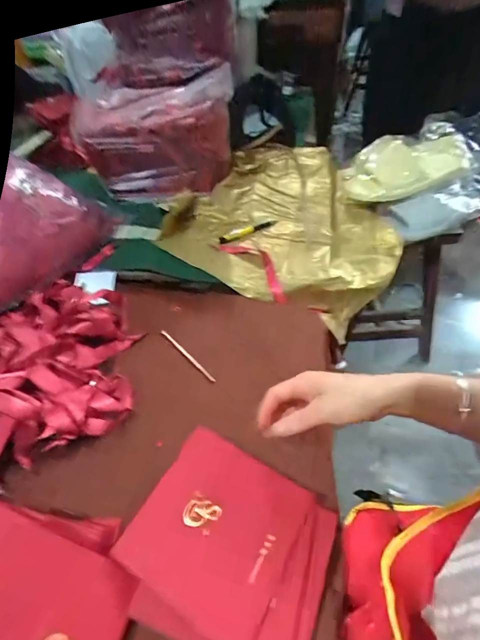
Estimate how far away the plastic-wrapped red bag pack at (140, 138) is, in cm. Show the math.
Edge pixels: (70, 130), (229, 130)
Physical size ≈ 31.6 cm
Size in pixels = 229 - 70 = 159 px
Focal length ≈ 360 px
Depth = focal length * physical size / size in pixels = 360 * 31.6 / 159 = 71.5 cm
